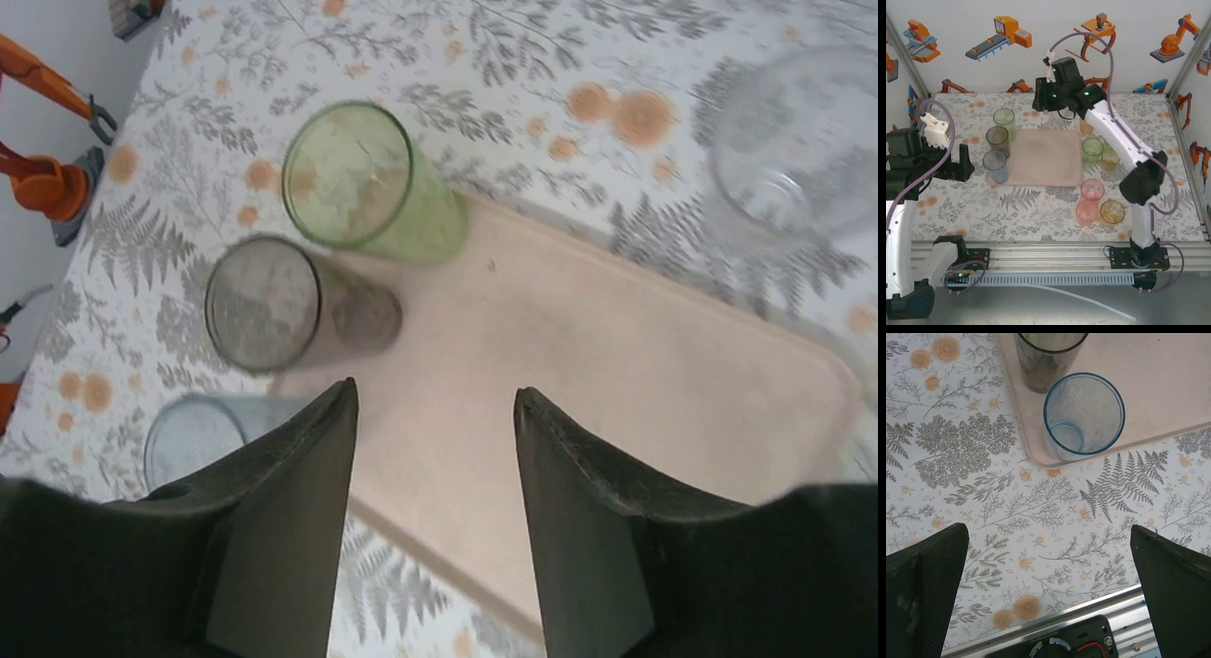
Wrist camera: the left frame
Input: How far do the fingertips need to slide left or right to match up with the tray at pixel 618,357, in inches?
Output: right: 4.9
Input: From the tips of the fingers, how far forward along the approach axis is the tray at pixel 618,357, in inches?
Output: 5.8
